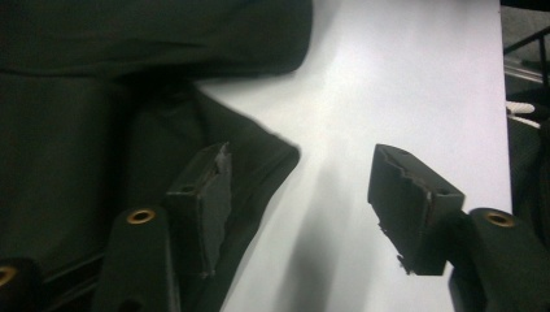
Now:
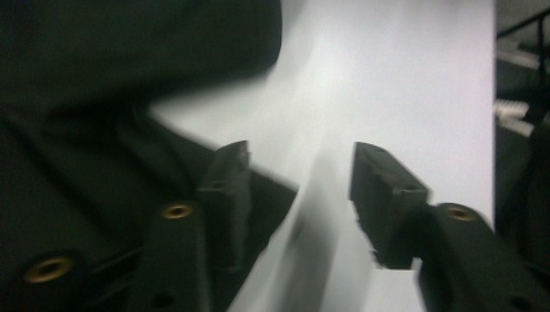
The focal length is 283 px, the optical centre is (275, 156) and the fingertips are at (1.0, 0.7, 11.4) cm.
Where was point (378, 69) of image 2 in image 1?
[396, 70]
